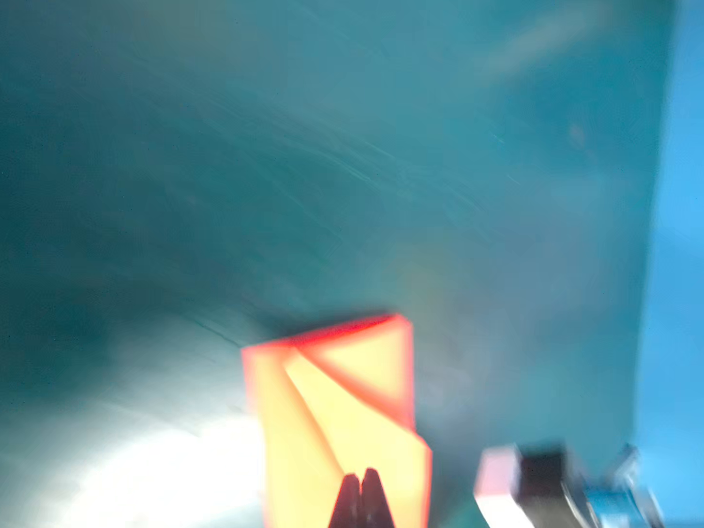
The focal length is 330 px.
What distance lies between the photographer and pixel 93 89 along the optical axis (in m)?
0.116

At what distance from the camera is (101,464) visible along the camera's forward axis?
12.4 cm

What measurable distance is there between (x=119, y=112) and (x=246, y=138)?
44mm

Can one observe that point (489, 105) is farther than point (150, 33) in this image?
Yes

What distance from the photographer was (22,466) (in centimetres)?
11.2

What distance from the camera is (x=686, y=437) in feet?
1.552

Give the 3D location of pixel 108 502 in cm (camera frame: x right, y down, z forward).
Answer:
(-9.5, 8.7, 12.6)

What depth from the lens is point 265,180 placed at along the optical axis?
0.492ft

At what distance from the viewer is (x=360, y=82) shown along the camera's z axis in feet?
0.571

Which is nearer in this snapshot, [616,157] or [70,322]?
[70,322]

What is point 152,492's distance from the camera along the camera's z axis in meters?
0.134

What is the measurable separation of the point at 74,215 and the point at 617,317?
57.0cm

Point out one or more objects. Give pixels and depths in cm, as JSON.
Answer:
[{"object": "paper plane", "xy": [332, 420], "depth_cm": 17.8}]

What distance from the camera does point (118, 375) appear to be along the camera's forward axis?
125 mm

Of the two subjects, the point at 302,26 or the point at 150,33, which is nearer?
the point at 150,33

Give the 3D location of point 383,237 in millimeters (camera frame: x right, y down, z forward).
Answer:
(19, -14, 191)

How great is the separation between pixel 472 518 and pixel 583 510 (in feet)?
0.559

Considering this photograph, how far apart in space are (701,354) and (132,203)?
69.8 cm
